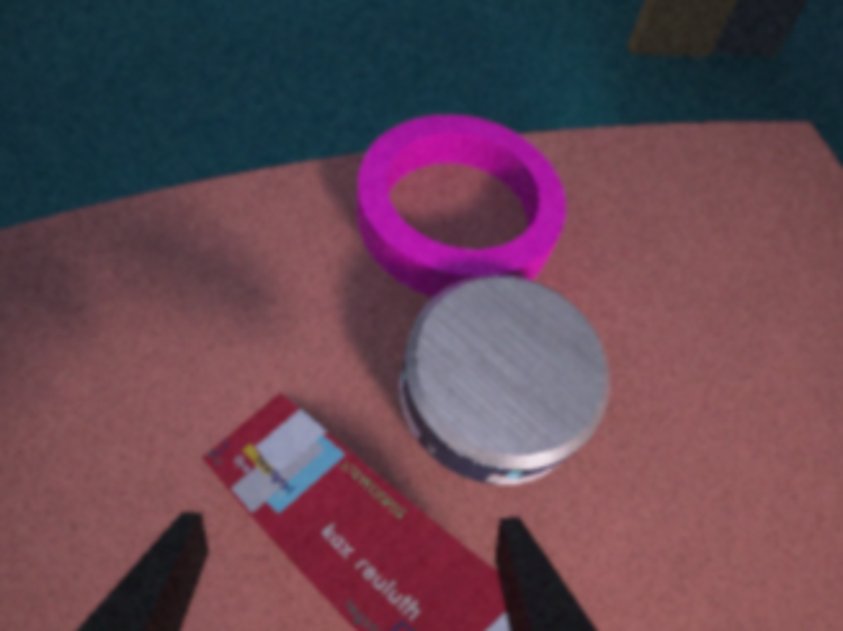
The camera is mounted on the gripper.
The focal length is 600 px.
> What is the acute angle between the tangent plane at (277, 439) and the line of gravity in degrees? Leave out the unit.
65
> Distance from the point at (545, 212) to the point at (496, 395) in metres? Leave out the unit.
0.106
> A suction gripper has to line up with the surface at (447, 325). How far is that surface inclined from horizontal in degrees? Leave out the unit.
0
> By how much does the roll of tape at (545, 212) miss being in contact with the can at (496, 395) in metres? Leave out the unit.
0.004
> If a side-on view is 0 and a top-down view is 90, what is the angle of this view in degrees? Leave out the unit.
61
